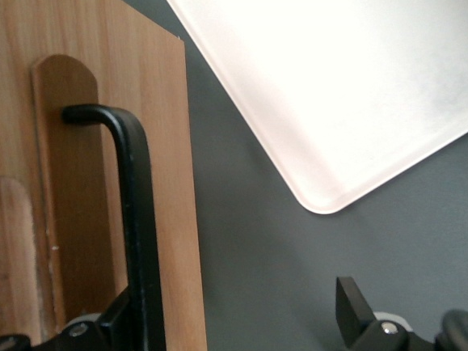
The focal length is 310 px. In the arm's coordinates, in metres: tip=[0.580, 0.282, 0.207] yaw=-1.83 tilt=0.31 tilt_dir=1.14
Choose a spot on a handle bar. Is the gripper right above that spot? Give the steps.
Handle bar: pixel (140, 224)
Spot straight below the gripper: (310, 206)
Offset right in the picture ≈ -0.025 m
Offset up in the picture ≈ 0.037 m, after correcting for the viewing angle (in raw pixels, the point is below the landing spot)
Picture right, in the arm's axes = (cos(yaw), sin(yaw)) = (cos(-1.83), sin(-1.83)) = (-0.256, -0.967)
Picture up, in the arm's axes = (-sin(yaw), cos(yaw)) = (0.967, -0.256)
Move = offset right × picture right + offset up × picture up = -0.025 × (-0.256, -0.967) + 0.037 × (0.967, -0.256) = (0.042, 0.015) m
Target = tip + move = (0.580, 0.282) + (0.042, 0.015) = (0.622, 0.297) m
Length of the move = √(0.042² + 0.015²) = 0.045 m
Lined up (within 0.02 m)? 0.045 ≥ 0.02, so no
